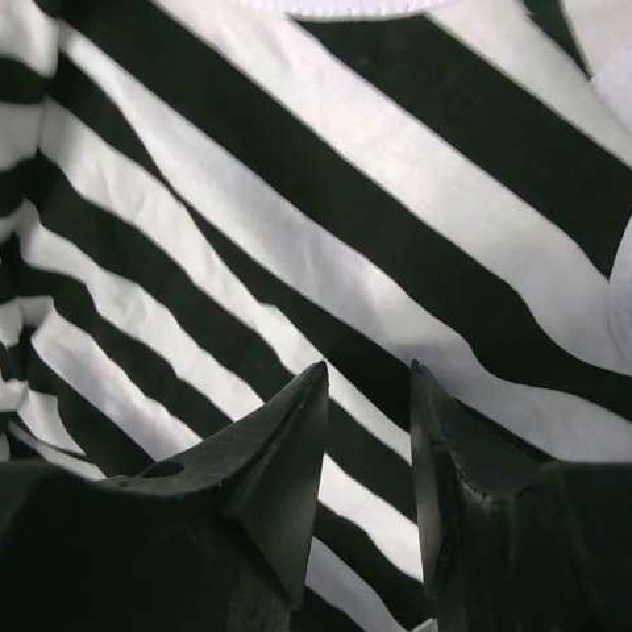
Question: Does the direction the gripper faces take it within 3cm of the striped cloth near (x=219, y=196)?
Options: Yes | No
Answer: No

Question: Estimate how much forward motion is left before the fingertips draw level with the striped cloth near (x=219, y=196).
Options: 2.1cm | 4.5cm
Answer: 4.5cm

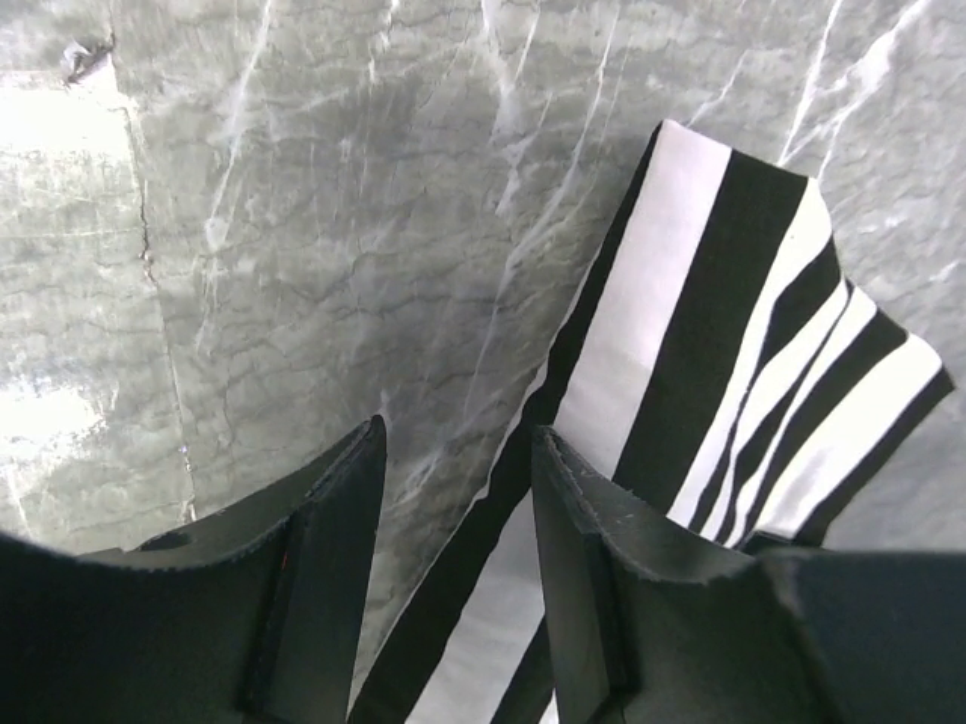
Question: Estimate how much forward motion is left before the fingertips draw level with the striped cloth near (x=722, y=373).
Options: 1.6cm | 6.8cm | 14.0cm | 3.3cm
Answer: 3.3cm

